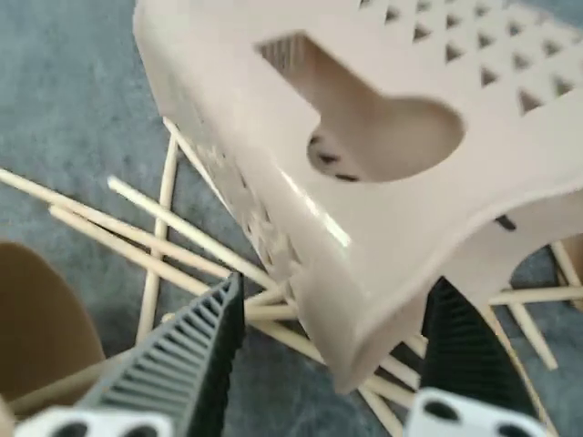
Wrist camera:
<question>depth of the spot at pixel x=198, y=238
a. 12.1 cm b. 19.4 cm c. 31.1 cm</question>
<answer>b</answer>
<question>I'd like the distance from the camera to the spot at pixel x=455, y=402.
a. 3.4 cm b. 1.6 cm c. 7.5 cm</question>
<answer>c</answer>
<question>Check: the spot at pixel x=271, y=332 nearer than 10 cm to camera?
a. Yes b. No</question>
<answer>b</answer>
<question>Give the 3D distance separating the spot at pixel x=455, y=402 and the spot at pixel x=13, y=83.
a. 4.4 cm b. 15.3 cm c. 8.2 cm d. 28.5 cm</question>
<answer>d</answer>
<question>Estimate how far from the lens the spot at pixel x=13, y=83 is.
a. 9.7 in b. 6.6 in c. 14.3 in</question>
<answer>a</answer>
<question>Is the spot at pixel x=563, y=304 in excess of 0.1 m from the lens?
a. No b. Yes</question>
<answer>b</answer>
